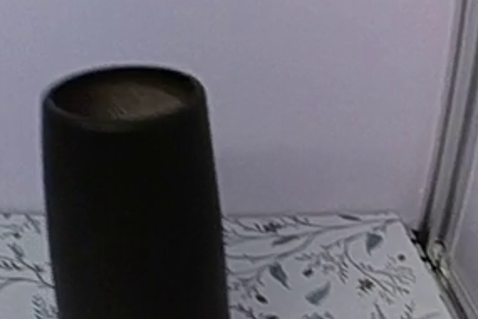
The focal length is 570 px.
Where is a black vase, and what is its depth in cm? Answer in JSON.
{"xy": [133, 207], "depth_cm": 22.3}
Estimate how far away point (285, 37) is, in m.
0.475
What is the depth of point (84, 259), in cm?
23.8
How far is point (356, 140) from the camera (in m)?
0.514
